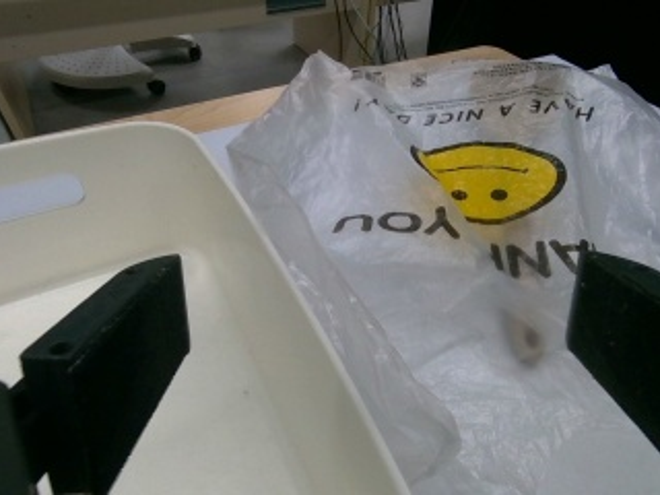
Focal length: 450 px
depth of pixel (x=137, y=273): 8.7 cm.
pixel (x=502, y=298) depth: 28.4 cm.
nearer to lens (pixel (x=353, y=64) / pixel (x=508, y=240)): Pixel (x=508, y=240).
pixel (x=178, y=46) distance from lens: 191.5 cm.
depth of pixel (x=337, y=397): 14.5 cm.
pixel (x=42, y=279) observed depth: 27.1 cm.
pixel (x=42, y=279) ↔ pixel (x=178, y=46) distance: 192.6 cm.
